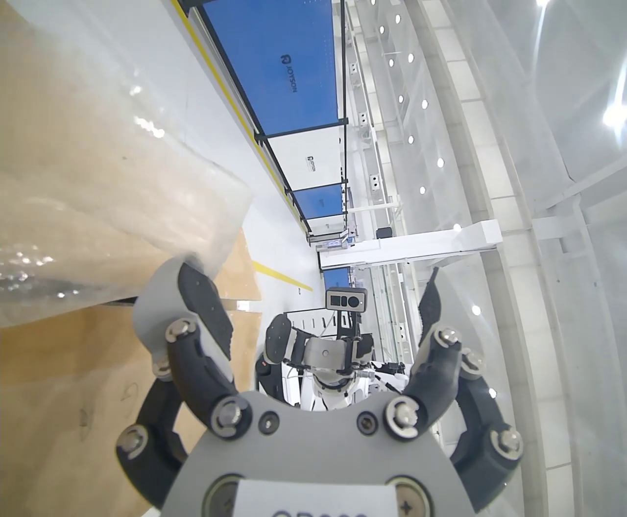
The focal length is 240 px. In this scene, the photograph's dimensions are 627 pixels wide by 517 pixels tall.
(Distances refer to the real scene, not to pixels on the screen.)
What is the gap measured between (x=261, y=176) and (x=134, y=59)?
6.123 ft

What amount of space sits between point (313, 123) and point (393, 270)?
5.421 metres

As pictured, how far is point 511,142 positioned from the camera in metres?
4.146

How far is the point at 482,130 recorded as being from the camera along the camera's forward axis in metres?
4.490

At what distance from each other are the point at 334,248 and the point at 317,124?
3835mm

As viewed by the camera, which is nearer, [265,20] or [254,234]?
[265,20]

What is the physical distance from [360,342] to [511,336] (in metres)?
6.047

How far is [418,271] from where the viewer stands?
22.864 ft

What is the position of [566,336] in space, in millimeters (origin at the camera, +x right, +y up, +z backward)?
(4328, -1368, -3745)

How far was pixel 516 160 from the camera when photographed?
13.661 ft

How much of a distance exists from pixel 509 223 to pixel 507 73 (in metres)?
2.671

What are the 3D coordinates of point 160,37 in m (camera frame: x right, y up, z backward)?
(-0.955, 1.336, -1.296)

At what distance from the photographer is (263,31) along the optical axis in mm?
1774

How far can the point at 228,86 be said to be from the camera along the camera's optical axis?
7.083 ft

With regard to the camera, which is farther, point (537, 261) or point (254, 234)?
point (537, 261)

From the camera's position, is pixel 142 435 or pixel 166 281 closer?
pixel 142 435

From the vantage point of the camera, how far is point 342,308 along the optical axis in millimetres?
380

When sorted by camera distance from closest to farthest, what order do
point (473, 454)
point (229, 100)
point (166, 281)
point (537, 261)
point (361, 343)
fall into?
point (473, 454), point (166, 281), point (361, 343), point (229, 100), point (537, 261)

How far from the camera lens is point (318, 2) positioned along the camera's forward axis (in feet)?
5.286

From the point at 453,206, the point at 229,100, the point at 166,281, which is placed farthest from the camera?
the point at 453,206

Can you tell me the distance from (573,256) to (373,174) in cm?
443.2

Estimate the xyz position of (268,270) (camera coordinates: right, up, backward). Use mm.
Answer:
(-585, -145, -2750)

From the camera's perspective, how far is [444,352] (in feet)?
0.246
